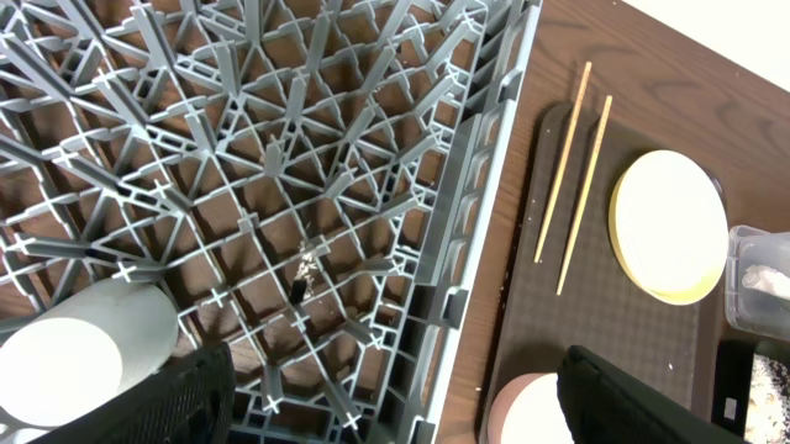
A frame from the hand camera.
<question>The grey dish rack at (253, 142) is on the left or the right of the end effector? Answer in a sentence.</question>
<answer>To center on the grey dish rack at (253, 142), the arm must translate left.</answer>
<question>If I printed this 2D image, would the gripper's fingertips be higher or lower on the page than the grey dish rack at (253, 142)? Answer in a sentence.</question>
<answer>In the 2D image, the gripper's fingertips appear lower than the grey dish rack at (253, 142).</answer>
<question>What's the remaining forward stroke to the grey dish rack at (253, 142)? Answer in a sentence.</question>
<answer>Along where the gripper points, the separation between its tips and the grey dish rack at (253, 142) is 26.5 centimeters.</answer>
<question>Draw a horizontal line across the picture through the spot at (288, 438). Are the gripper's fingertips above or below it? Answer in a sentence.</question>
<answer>In the picture, the gripper's fingertips are above the spot at (288, 438).</answer>
